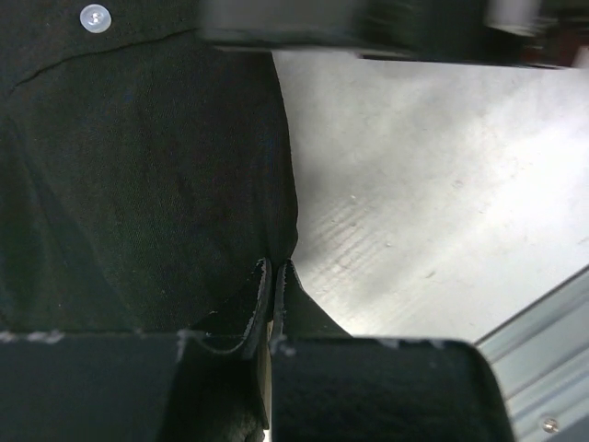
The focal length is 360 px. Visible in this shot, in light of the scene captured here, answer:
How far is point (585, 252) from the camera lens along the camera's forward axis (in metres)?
0.22

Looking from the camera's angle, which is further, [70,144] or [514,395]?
[514,395]

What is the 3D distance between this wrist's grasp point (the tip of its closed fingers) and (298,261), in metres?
0.07

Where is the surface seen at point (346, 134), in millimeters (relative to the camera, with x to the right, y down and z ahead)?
(31, -52, 207)

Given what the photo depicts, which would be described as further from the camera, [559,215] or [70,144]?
[559,215]

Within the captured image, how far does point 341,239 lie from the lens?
0.22 metres

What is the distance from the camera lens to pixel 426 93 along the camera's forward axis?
0.669 feet

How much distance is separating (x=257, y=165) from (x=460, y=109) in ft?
0.40

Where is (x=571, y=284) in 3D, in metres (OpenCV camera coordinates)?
(0.176, 0.037, 0.226)

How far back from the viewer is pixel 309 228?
8.56 inches

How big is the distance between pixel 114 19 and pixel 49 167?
0.255 feet

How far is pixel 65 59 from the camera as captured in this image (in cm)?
17.0

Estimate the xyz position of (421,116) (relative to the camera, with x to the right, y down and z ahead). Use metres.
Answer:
(0.074, -0.062, 0.206)

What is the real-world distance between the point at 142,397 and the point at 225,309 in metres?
0.06

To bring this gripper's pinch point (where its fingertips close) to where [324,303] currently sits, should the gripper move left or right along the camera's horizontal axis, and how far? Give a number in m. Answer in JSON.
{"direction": "right", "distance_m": 0.025}

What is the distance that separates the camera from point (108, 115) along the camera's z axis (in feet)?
0.57

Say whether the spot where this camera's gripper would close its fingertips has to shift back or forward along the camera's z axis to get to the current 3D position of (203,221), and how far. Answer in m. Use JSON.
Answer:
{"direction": "forward", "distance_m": 0.038}

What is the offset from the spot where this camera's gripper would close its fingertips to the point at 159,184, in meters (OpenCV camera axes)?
(-0.062, -0.037, 0.032)

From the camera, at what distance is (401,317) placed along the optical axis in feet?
0.75

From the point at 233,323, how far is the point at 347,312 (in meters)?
0.16

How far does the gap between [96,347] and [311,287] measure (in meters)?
0.20

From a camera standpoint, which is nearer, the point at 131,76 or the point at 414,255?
the point at 131,76

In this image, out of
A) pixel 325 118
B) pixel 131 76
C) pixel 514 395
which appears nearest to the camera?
pixel 131 76

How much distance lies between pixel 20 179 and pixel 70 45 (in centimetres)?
7.2

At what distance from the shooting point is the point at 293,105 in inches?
8.03

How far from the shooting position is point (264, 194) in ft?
0.63

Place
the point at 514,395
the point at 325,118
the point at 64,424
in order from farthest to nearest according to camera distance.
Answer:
the point at 514,395 > the point at 325,118 > the point at 64,424
